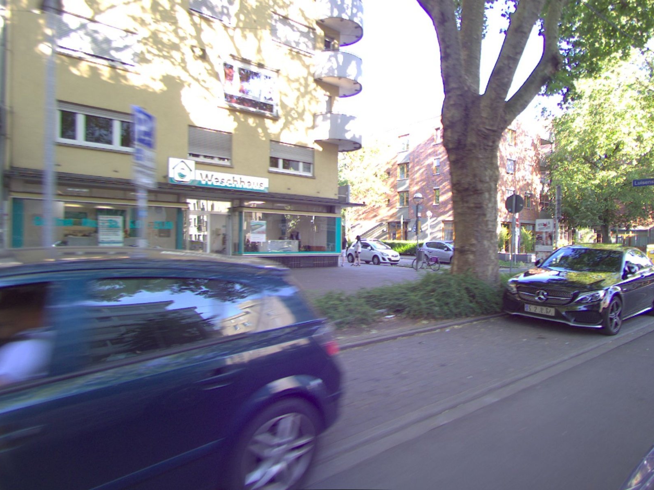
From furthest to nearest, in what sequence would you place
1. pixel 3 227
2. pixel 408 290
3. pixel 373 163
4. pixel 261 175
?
pixel 373 163
pixel 261 175
pixel 3 227
pixel 408 290

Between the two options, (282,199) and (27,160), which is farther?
(282,199)

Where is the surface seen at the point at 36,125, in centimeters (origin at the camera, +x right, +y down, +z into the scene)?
(-891, -353, 1277)

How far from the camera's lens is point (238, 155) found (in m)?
16.7

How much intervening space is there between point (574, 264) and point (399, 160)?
122ft

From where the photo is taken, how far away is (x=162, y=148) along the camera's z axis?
49.1ft

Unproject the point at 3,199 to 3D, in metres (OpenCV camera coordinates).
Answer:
(-9.33, -1.26, 12.10)

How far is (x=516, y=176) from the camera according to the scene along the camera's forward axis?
133ft

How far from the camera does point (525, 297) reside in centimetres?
706

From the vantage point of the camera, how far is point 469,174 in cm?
807

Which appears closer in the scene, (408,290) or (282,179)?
(408,290)

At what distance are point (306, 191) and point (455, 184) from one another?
11147 mm

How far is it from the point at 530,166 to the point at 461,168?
3996cm

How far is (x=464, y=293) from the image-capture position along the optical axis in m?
7.64

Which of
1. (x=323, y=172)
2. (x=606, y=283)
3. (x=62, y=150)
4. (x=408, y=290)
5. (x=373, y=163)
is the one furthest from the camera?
(x=373, y=163)

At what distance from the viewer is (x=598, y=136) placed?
71.2ft

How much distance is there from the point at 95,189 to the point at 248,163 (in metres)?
5.80

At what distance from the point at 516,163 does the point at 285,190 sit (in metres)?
31.6

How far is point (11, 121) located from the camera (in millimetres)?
12414

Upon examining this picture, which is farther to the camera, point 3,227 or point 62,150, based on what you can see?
point 62,150

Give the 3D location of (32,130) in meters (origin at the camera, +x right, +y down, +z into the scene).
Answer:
(-8.98, -3.38, 12.71)

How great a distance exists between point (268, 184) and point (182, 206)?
12.3ft

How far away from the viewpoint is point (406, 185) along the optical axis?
4386cm
